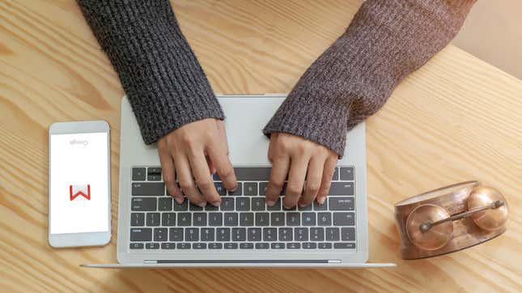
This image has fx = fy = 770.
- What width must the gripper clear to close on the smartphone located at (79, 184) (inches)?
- My estimate is 3.0 inches.
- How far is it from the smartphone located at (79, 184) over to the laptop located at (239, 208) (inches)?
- Straight line: 8.0 inches.
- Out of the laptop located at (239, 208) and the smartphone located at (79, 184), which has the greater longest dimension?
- Looks like the laptop.
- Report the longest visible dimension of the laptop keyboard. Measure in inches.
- I'd guess 10.6 inches.
